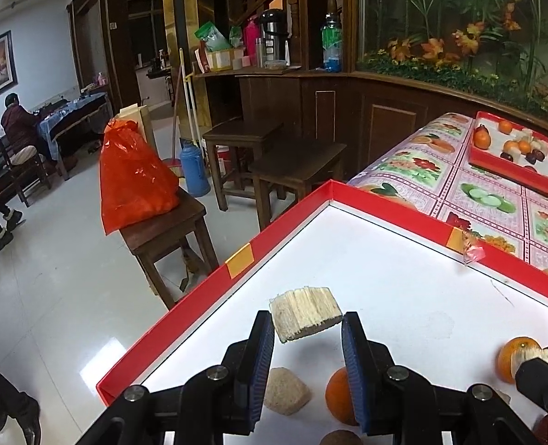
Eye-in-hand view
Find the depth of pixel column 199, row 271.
Around 1.230 m
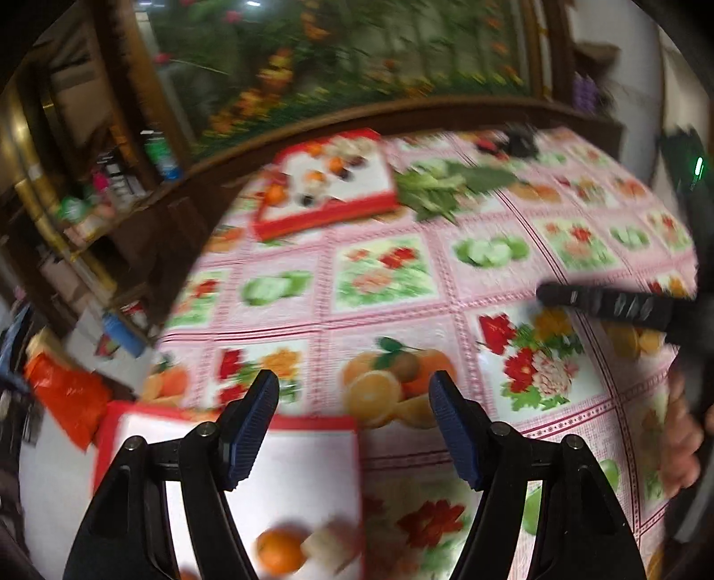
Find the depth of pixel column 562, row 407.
Around 0.149 m
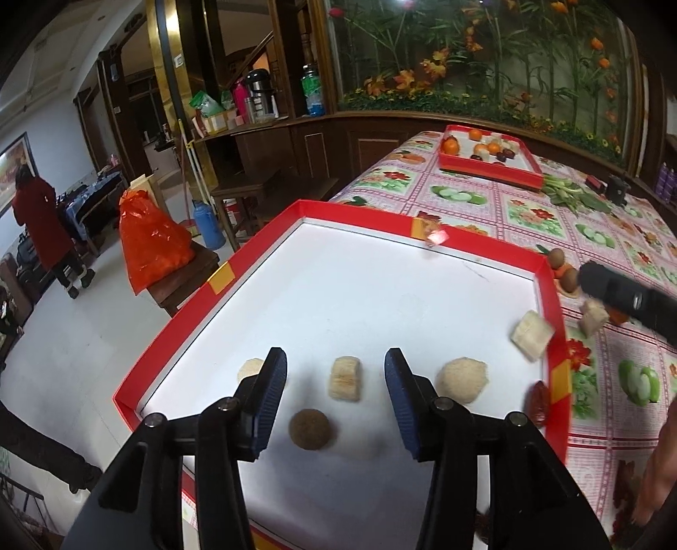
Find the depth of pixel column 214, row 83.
Around 1.376 m
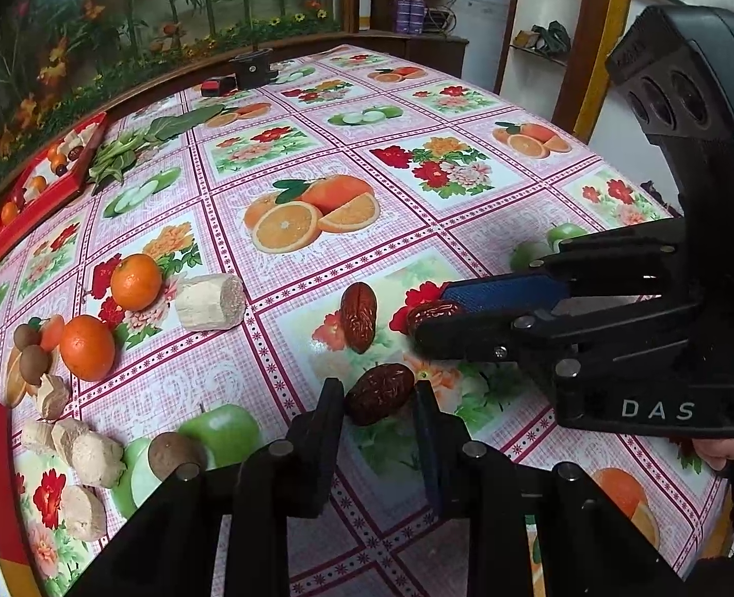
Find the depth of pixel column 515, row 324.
Around 0.092 m
